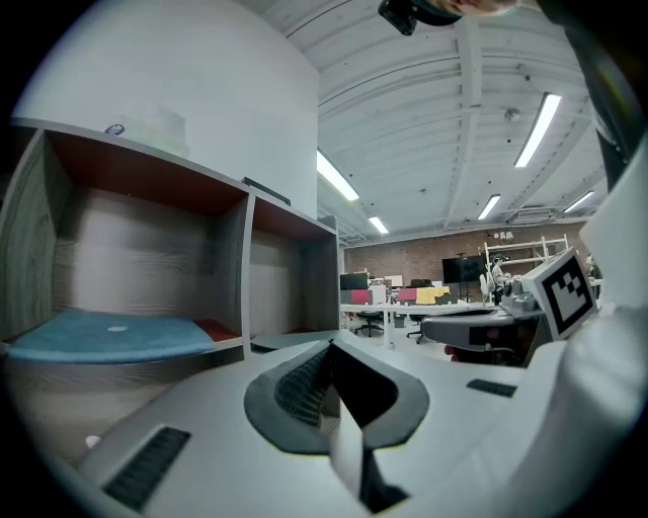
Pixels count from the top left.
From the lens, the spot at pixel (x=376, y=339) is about 9.2 ft away.
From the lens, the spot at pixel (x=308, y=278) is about 1.5 ft away.
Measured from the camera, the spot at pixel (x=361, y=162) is 6.7 ft away.
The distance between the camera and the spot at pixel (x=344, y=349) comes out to 0.3 ft.
